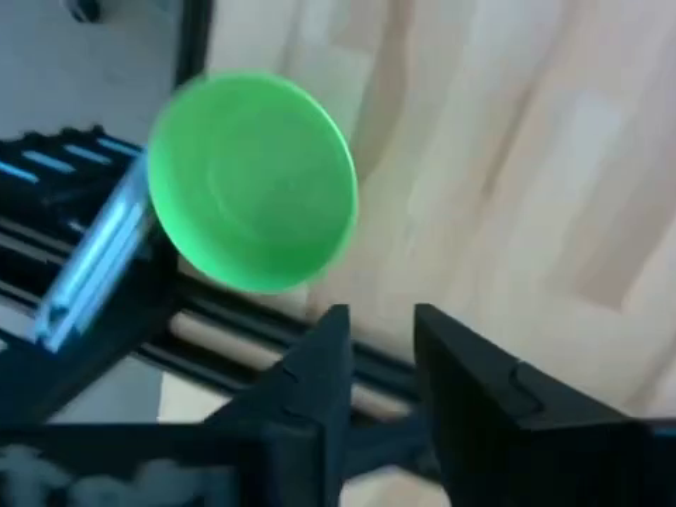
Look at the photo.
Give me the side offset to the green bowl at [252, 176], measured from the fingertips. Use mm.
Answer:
70 mm to the left
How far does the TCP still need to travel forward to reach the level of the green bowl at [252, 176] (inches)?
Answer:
7.2 in
